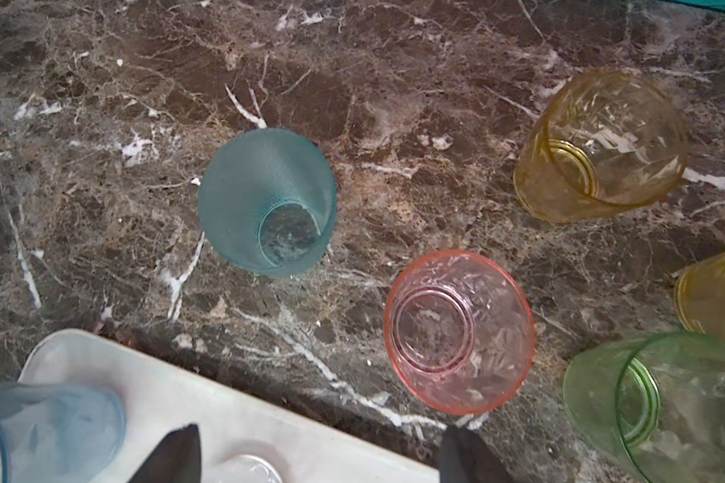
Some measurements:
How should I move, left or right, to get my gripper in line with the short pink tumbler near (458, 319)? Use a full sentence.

The side of the gripper that the short pink tumbler near (458, 319) is on is the right.

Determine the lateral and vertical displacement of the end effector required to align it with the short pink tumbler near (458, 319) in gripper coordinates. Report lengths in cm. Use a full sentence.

The alignment correction needed for the short pink tumbler near (458, 319) in the tool frame is 11.1 centimetres to the right and 14.5 centimetres down.

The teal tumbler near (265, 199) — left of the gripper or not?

Yep.

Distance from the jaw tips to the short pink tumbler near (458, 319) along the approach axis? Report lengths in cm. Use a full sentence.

The forward offset of the short pink tumbler near (458, 319) from the gripper's fingertips along the gripper's axis is 20.2 centimetres.

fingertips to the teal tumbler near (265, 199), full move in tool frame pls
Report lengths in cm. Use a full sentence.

The fingertips will meet the teal tumbler near (265, 199) after a gripper-frame move of 2.5 centimetres to the left, 3.1 centimetres down and 16.8 centimetres forward.

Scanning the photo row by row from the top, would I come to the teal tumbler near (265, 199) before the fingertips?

Yep.

